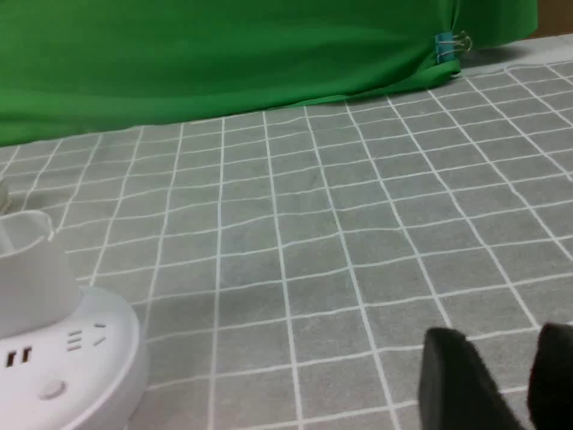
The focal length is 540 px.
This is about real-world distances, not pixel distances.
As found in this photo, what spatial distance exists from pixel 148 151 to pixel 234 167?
0.11m

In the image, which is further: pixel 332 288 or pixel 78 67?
pixel 78 67

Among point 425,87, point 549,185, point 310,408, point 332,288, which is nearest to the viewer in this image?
point 310,408

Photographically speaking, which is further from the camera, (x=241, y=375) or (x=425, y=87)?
(x=425, y=87)

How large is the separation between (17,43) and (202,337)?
1.469ft

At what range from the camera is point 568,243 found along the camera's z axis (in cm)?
36.5

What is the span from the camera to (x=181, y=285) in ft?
1.27

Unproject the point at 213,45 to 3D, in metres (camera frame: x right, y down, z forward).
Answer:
(-0.081, -0.187, 0.605)

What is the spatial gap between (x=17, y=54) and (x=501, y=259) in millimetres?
554

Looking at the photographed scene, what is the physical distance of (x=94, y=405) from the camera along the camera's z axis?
10.93 inches

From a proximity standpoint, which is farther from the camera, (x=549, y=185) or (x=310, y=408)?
(x=549, y=185)

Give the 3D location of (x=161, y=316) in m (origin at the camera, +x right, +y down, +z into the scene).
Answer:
(-0.084, 0.068, 0.364)

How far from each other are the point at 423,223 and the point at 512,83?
0.28 metres

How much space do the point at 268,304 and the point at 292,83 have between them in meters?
0.34

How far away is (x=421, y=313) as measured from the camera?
33.2cm

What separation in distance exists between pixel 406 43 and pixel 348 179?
0.707 feet

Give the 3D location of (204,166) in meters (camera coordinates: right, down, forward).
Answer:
(-0.080, -0.048, 0.533)

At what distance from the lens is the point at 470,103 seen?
563mm

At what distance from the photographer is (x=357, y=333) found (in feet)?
1.07

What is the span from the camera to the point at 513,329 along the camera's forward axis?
31.0 centimetres

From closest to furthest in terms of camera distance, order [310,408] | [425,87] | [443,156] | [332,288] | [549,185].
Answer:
1. [310,408]
2. [332,288]
3. [549,185]
4. [443,156]
5. [425,87]

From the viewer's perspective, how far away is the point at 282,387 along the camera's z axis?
0.990 feet

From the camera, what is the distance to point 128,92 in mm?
640
